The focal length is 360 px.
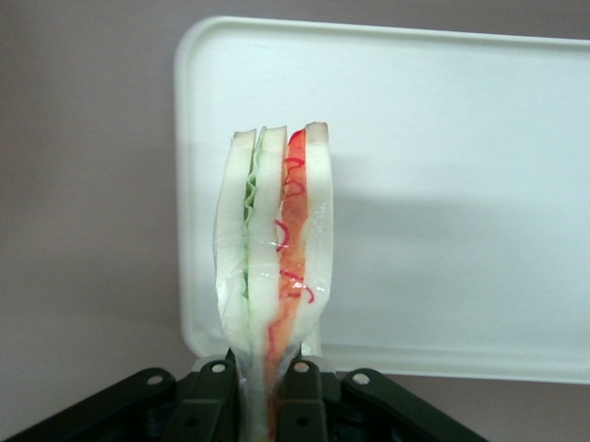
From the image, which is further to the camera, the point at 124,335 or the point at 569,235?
the point at 124,335

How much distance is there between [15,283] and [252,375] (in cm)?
28.5

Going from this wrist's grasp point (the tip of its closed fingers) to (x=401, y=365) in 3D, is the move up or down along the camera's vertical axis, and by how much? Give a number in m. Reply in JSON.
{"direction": "down", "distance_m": 0.070}

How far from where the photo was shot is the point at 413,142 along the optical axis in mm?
263

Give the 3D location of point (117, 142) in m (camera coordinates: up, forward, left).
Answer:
(0.063, 0.266, 0.135)

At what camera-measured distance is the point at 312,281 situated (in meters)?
0.13

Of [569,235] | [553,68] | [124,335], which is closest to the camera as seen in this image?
[553,68]

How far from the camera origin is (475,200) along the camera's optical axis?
10.82 inches

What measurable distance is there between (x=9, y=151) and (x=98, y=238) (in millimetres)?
89

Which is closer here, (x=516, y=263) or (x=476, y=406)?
(x=516, y=263)

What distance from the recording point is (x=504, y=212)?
10.93 inches

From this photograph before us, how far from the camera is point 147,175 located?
0.27m

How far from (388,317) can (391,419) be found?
0.22m

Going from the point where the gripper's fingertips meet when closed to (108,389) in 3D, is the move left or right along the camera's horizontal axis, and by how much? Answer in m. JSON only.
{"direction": "left", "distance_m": 0.043}

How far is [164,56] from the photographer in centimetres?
25.0

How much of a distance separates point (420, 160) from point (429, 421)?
0.21 m

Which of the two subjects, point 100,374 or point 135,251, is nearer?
point 135,251

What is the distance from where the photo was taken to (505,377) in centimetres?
31.8

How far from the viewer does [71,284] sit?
29.7 cm

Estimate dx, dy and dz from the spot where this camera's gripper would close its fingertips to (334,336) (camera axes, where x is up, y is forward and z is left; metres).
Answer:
(-0.043, 0.145, -0.044)

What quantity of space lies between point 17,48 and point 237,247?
0.807 feet

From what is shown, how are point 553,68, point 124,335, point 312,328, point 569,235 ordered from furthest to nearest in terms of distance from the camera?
1. point 124,335
2. point 569,235
3. point 553,68
4. point 312,328

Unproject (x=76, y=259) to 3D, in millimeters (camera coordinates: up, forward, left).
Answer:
(-27, 291, 181)

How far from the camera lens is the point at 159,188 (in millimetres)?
275

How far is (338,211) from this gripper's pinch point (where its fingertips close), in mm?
138

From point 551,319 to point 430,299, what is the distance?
4.24 inches

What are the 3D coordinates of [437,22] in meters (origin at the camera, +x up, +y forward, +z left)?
(0.139, 0.243, -0.096)
